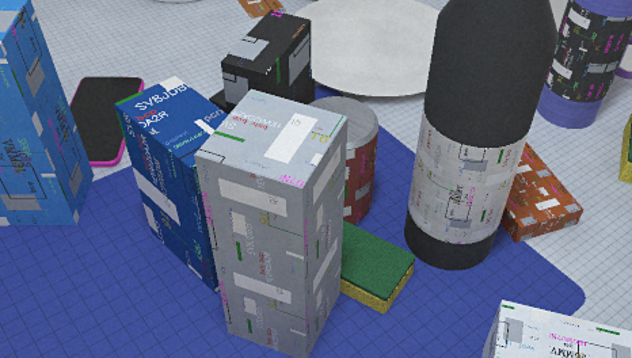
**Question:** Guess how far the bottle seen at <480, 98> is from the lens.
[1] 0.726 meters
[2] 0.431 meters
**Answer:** [2]

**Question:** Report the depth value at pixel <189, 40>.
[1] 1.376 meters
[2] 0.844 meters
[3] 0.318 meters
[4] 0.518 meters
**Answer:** [2]

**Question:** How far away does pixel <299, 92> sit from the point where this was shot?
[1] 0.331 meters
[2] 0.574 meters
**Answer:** [2]

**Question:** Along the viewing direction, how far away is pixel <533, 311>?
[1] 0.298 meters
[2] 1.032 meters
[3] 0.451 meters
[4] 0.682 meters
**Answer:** [3]

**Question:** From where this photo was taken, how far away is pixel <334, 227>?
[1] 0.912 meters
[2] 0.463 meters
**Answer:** [2]

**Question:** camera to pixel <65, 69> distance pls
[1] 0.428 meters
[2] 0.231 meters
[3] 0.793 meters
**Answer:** [3]

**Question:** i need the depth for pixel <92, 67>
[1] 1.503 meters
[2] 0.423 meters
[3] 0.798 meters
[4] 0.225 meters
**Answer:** [3]

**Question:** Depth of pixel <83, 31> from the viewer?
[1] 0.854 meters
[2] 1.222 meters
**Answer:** [1]

